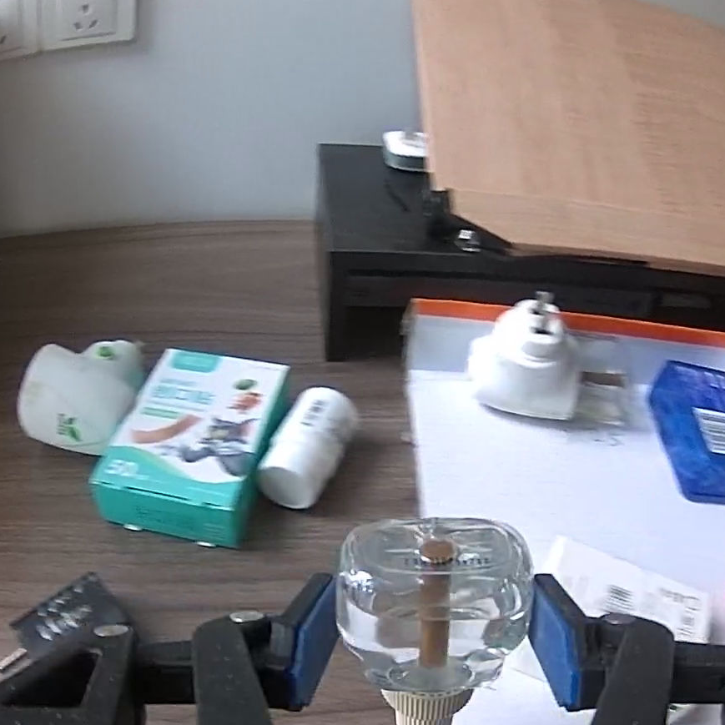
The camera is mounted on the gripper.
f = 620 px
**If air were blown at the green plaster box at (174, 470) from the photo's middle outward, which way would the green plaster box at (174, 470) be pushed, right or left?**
left

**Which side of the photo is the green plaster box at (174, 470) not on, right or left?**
right

